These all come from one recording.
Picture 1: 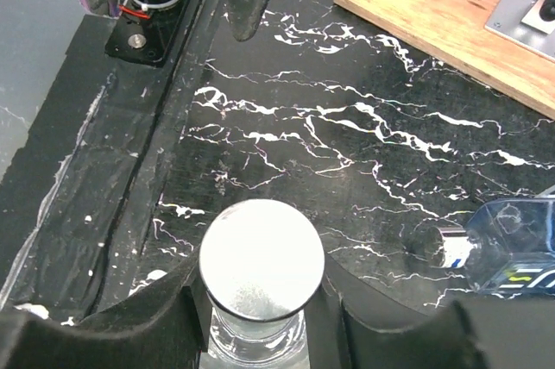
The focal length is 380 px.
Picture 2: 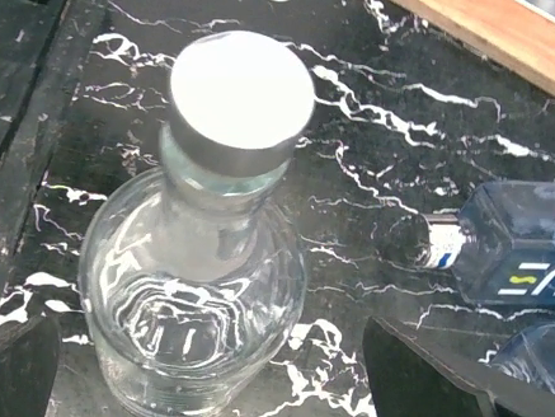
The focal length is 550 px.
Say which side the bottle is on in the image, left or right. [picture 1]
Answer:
right
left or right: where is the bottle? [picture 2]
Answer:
left
